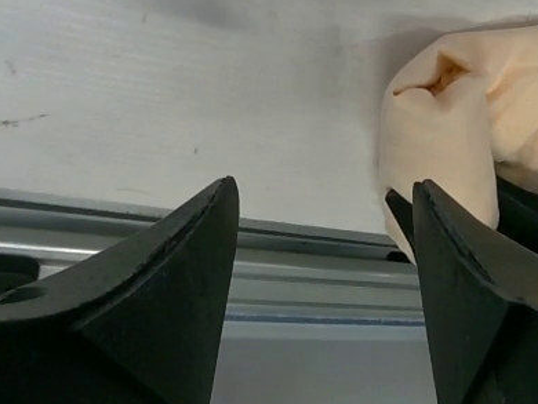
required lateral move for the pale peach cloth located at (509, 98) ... right
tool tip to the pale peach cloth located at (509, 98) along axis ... 2.5 in
